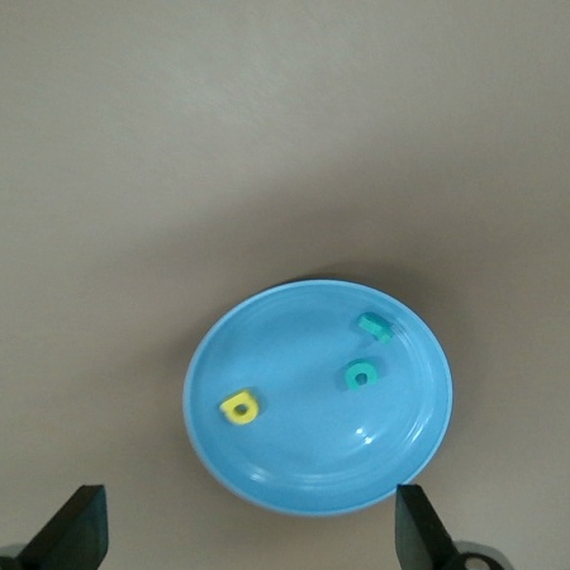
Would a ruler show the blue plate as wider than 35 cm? no
